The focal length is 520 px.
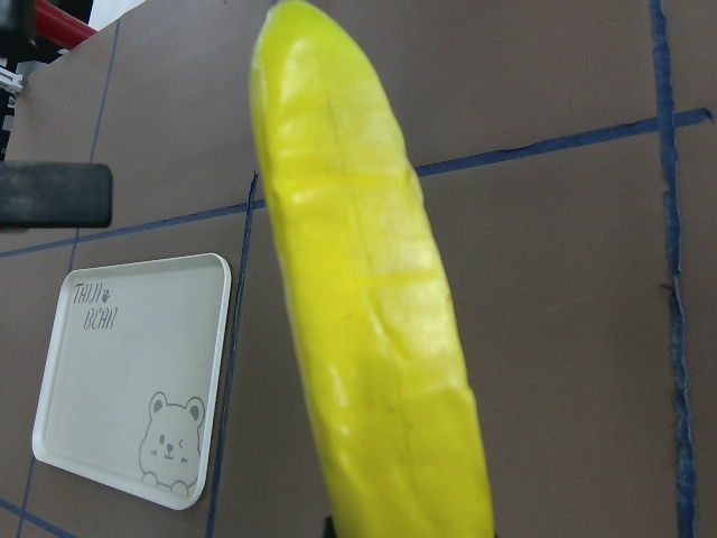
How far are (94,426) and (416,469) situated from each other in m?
0.665

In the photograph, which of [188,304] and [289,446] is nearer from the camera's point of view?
[289,446]

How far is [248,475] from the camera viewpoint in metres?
0.491

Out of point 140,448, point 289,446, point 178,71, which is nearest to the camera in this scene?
point 289,446

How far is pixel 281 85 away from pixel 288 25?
2.2 cm

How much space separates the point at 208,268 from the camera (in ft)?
1.945

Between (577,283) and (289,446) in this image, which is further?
(289,446)

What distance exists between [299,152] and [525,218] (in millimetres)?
278

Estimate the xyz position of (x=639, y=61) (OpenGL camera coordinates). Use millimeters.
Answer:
(194, 143, -358)

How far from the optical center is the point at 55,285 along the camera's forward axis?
0.822 m

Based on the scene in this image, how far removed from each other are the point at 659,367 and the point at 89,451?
0.651 m

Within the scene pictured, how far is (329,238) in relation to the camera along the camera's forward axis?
0.448 feet

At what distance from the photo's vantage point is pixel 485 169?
0.411 m

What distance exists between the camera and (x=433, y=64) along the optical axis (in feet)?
1.527

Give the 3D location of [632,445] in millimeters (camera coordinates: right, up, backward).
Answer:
(164, -107, -311)

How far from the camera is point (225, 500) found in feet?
1.645

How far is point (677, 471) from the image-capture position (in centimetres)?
29.6

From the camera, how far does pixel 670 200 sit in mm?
328

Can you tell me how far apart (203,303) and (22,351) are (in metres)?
0.461

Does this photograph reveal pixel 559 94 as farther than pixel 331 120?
Yes

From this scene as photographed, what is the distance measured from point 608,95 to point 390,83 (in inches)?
7.87

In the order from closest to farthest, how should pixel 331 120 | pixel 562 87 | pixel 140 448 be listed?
pixel 331 120, pixel 562 87, pixel 140 448

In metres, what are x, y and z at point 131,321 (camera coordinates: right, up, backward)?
(-0.294, -0.069, -0.667)
